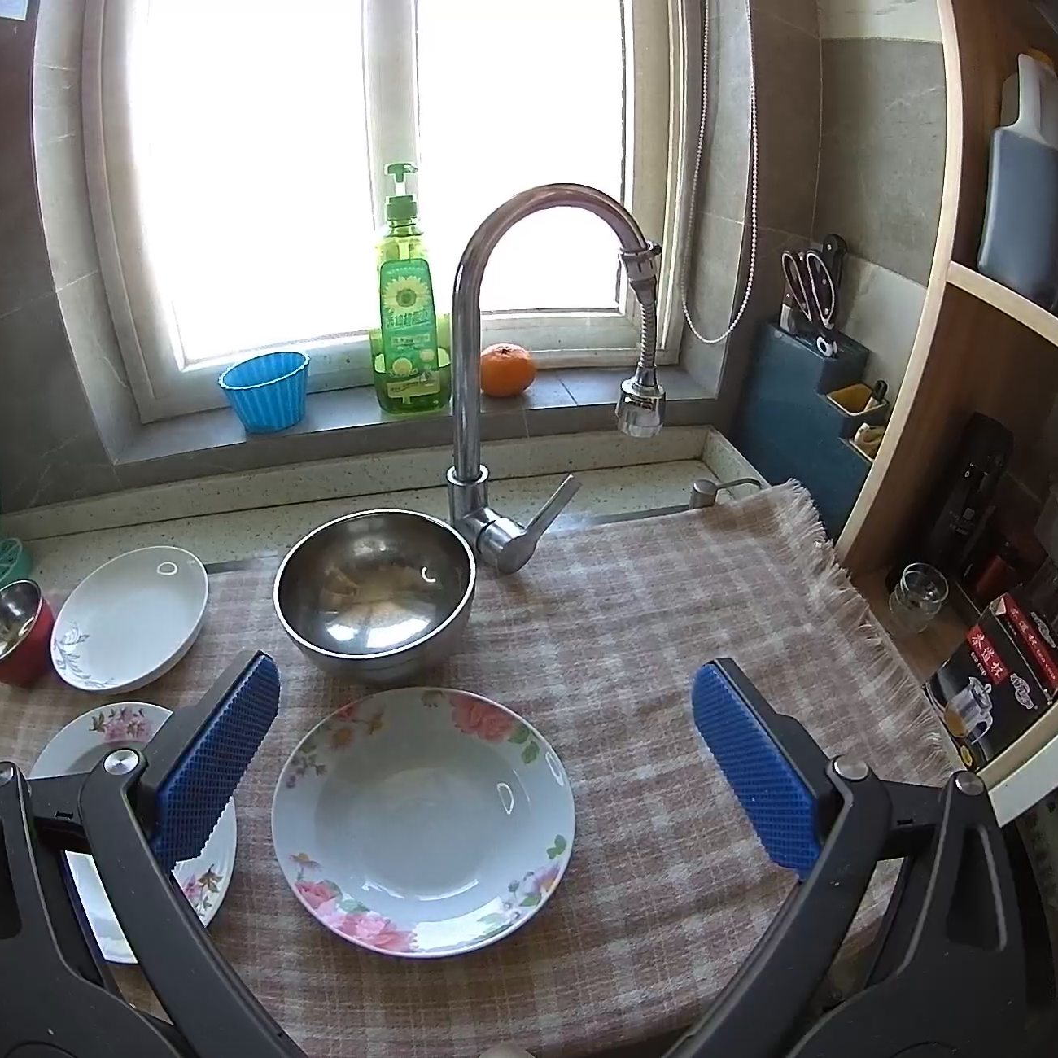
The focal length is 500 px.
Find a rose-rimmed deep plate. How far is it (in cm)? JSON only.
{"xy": [423, 813], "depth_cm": 27.9}
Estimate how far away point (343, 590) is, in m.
0.373
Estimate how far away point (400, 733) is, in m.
0.310
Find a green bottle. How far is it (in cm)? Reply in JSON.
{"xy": [409, 365], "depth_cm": 53.7}
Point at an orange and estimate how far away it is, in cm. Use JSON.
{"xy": [504, 365], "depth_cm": 57.4}
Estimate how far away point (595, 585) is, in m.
0.438
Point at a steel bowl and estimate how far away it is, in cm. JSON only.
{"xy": [373, 592], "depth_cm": 37.4}
